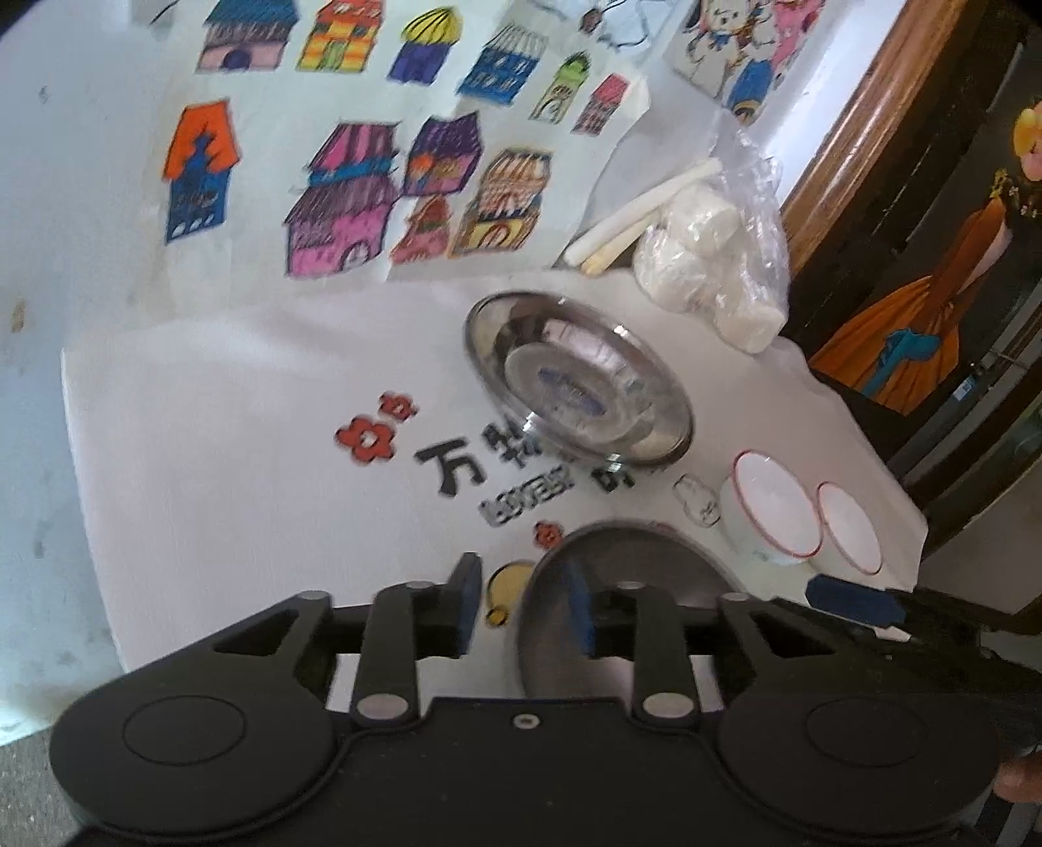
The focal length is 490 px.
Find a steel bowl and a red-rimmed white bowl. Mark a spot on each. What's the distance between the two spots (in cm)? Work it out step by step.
Steel bowl: at (562, 369), depth ≈ 34.3 cm
Red-rimmed white bowl: at (775, 498), depth ≈ 32.4 cm
Gap across the image ≈ 18.3 cm
Depth gap = 34.3 − 32.4 = 1.9 cm
Distance = √(gap across the image² + depth gap²) = √(18.3² + 1.9²) = 18.4 cm
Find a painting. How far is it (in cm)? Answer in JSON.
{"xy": [204, 154], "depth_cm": 17.8}
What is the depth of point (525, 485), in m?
0.271
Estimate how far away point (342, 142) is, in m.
0.233
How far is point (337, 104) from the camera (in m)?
0.209
